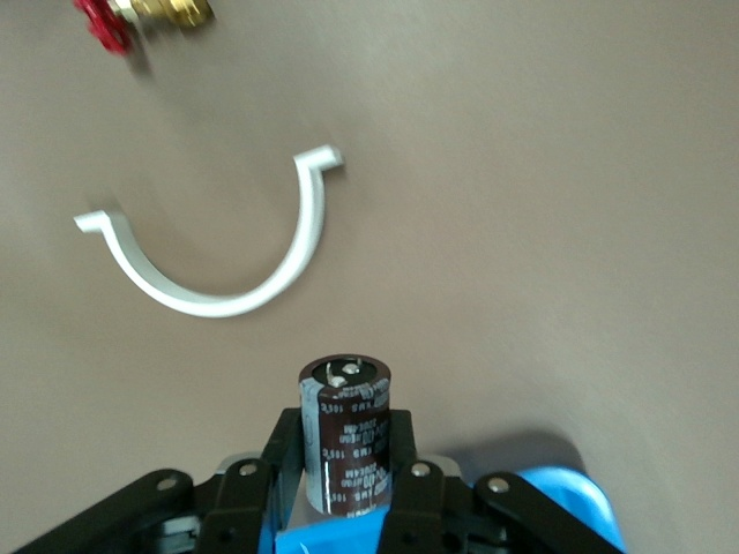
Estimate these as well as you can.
How far is it from the white curved clamp @ (219, 301) over to the dark brown capacitor @ (345, 403)? A rough figure will do.
Answer: around 0.22 metres
Compare the dark brown capacitor with the white curved clamp: which one is closer to the camera?
Answer: the dark brown capacitor
How much is the width of the dark brown capacitor? A rough figure will do.
Answer: around 0.03 metres
What is the maximum extent of the dark brown capacitor? A rough figure will do.
Answer: around 0.05 metres
